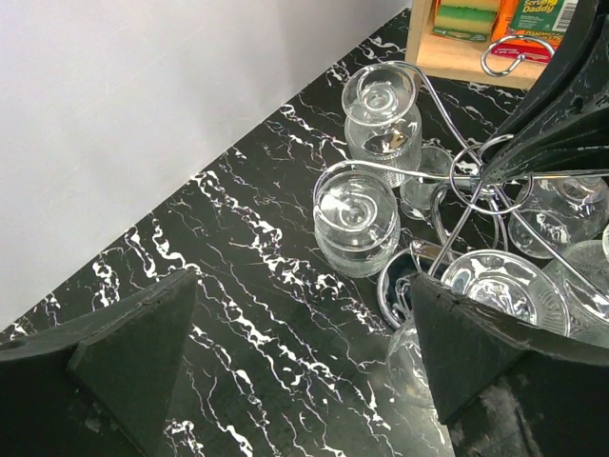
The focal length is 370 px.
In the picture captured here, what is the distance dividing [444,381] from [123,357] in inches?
3.59

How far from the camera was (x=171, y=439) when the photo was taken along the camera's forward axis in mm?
513

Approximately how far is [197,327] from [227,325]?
1.92 inches

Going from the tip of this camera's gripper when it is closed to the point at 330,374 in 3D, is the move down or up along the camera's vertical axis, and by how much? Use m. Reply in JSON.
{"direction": "down", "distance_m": 0.182}

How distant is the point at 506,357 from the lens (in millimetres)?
78

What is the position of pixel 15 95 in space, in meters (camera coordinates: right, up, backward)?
(-0.324, 0.152, -0.410)

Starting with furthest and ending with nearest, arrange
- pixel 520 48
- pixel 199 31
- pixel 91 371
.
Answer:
pixel 199 31 → pixel 520 48 → pixel 91 371

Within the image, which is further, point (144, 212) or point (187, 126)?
point (144, 212)

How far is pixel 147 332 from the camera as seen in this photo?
104mm

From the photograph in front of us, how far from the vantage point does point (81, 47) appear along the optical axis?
1.392ft

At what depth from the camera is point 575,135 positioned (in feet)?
0.642

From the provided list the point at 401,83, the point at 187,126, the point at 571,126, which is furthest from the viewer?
the point at 187,126

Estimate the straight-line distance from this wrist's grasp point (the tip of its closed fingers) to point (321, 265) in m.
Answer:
0.447

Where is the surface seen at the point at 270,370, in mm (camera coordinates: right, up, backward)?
(-51, -200, -535)

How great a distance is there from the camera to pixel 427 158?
1.776 feet

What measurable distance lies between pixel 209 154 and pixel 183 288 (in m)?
0.596

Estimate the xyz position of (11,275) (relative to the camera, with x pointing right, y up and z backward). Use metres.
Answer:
(-0.445, -0.066, -0.556)

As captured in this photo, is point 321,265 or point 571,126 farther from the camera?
point 321,265

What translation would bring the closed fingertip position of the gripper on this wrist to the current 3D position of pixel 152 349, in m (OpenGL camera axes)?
(-0.043, -0.015, 0.042)

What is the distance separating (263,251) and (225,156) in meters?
0.217

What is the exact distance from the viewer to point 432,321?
0.402 feet

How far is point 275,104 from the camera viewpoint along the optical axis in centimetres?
73.0

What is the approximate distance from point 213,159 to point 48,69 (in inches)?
12.52

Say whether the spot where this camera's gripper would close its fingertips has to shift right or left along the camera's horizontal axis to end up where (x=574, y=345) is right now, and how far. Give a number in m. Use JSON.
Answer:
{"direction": "right", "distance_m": 0.059}

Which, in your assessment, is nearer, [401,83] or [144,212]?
[401,83]

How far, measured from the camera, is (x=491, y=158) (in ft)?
0.797

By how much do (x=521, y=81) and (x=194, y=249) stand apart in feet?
1.741
